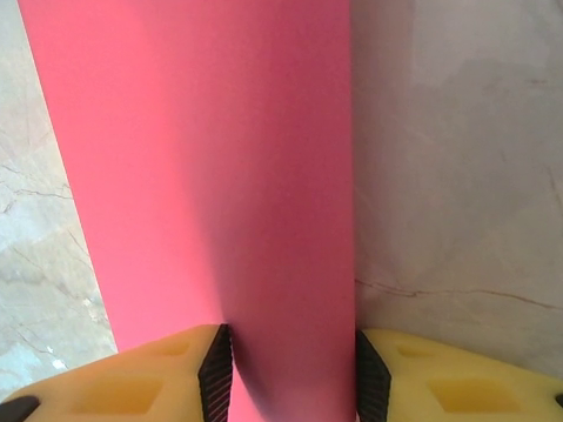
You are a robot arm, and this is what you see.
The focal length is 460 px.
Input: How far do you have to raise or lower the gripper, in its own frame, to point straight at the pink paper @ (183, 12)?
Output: Up: 6.3cm.
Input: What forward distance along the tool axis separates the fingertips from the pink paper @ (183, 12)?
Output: About 1.2cm.
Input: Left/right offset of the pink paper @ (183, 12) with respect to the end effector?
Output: Left: 1.9cm.
